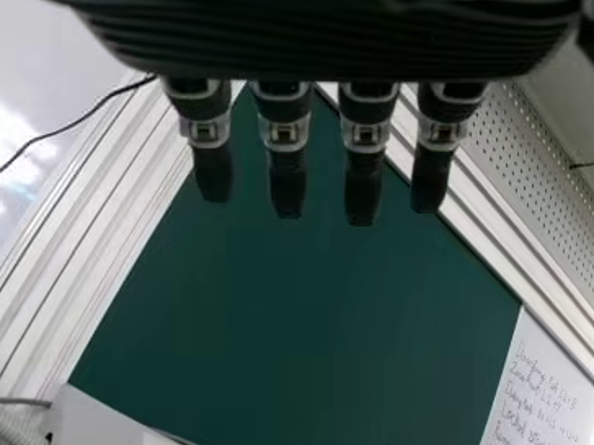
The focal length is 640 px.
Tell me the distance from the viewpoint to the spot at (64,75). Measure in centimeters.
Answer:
The spot at (64,75) sits about 60.7cm away.
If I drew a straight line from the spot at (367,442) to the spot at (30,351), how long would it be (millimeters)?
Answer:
Straight line: 447mm.
